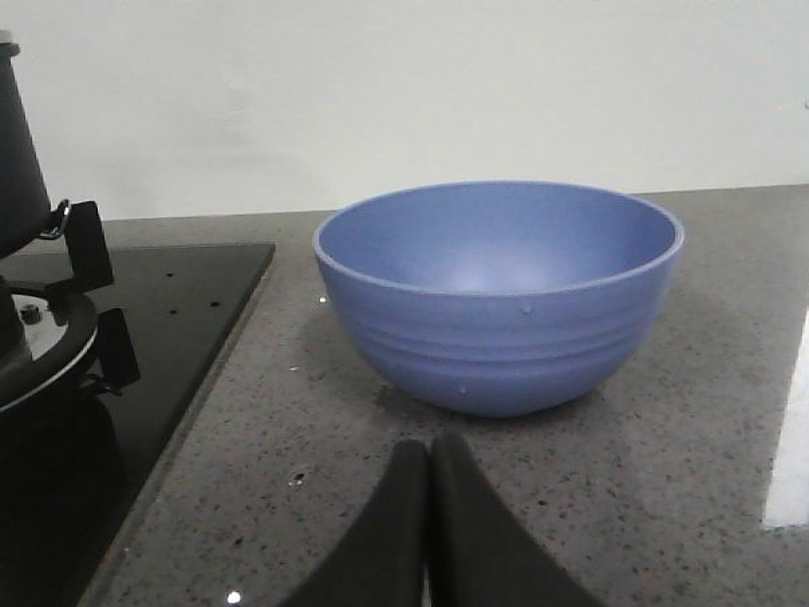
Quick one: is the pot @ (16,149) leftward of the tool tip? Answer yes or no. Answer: yes
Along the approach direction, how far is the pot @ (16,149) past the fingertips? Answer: 20.4 cm
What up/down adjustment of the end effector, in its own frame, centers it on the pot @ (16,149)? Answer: 3.4 cm up
